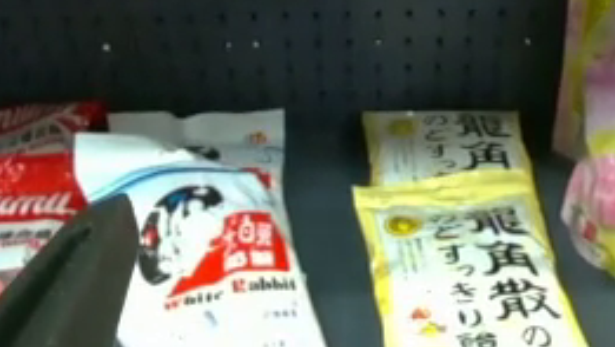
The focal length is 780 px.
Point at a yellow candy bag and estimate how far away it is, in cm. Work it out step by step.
Position in the image: (484, 284)
Edges: (377, 305), (556, 272)
Span in pixels = sqrt((556 - 377)**2 + (305 - 272)**2) = 182 px
Actual span ~ 11.7 cm
Distance from the camera = focal length * actual span / span in pixels = 780 * 11.7 / 182 = 50.1 cm
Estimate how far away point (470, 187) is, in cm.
55.2
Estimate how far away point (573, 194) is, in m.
0.535
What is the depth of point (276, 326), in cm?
44.5
